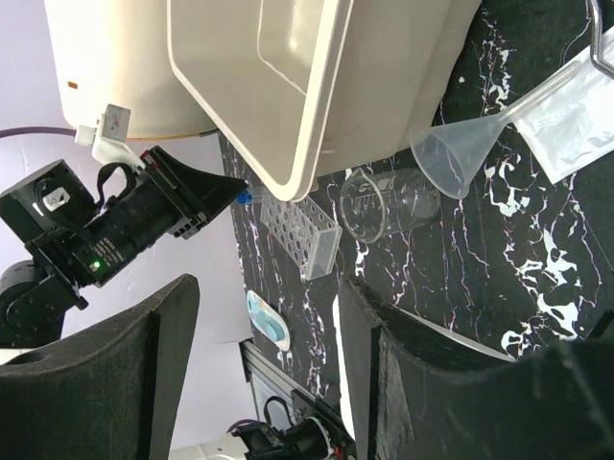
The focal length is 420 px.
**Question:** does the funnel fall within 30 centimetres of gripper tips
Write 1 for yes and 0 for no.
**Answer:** 1

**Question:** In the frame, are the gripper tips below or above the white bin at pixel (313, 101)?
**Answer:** Below.

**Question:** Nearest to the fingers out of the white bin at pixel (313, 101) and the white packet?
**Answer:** The white bin.

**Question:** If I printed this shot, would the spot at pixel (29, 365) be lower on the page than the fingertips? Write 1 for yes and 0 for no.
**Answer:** 1.

